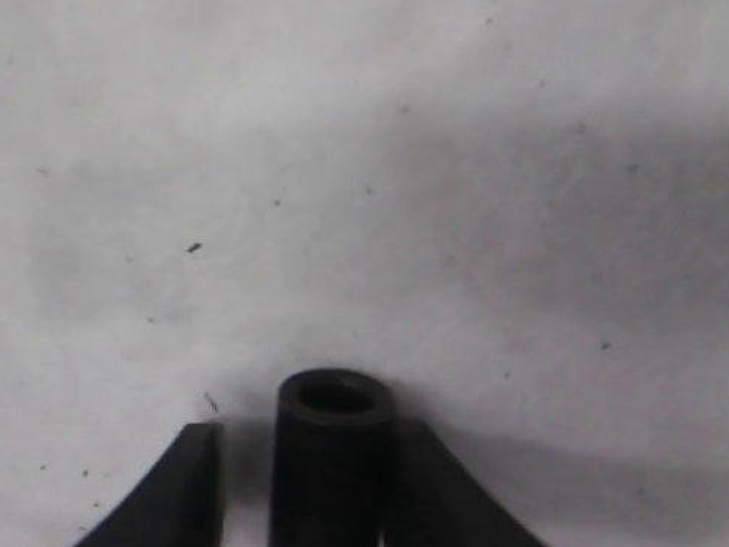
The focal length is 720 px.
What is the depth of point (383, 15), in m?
0.095
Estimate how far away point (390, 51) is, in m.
0.096
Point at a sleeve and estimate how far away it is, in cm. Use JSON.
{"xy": [331, 494], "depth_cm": 10.2}
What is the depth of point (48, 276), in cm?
11.6
